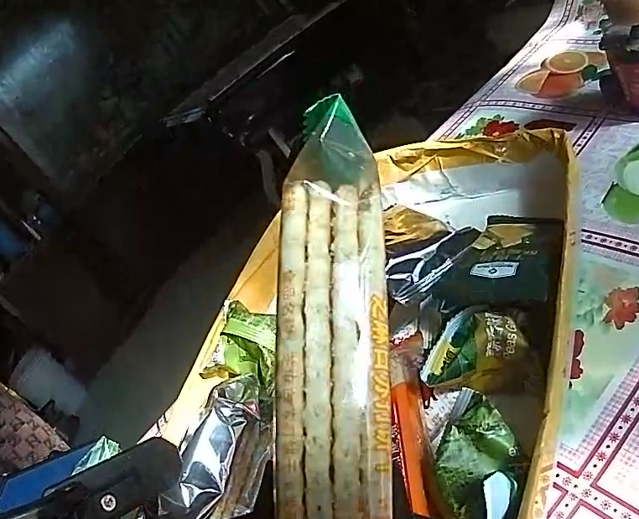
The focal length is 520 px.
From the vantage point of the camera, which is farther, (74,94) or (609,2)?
(74,94)

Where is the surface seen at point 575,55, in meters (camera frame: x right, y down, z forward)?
(0.225, -0.192, 0.400)

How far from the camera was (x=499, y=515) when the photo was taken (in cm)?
14.2

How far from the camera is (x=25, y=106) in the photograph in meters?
2.452

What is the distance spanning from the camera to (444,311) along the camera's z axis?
0.736ft

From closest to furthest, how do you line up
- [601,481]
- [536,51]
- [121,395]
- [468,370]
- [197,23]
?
[601,481] < [468,370] < [536,51] < [121,395] < [197,23]

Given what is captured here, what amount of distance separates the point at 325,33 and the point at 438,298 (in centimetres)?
165.6

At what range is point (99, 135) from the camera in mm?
2702

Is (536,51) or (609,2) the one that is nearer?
(609,2)

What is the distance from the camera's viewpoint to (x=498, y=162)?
1.003 feet

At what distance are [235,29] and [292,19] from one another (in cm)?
109.6

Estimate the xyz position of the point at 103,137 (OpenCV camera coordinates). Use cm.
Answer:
(-121.6, -72.9, 271.4)

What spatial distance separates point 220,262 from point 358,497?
252.3 cm

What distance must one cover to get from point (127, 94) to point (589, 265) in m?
2.973

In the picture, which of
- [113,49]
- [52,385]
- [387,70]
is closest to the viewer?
[387,70]

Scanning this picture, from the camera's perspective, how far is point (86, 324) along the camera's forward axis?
2619mm

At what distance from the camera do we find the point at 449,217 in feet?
1.066

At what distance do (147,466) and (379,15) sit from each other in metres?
1.863

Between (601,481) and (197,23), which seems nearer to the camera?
(601,481)

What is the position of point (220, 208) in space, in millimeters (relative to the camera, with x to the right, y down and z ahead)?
(-562, -301, 2932)

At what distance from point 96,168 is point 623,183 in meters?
2.873

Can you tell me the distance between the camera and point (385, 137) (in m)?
1.454

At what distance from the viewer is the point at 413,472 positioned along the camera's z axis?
17.4 cm
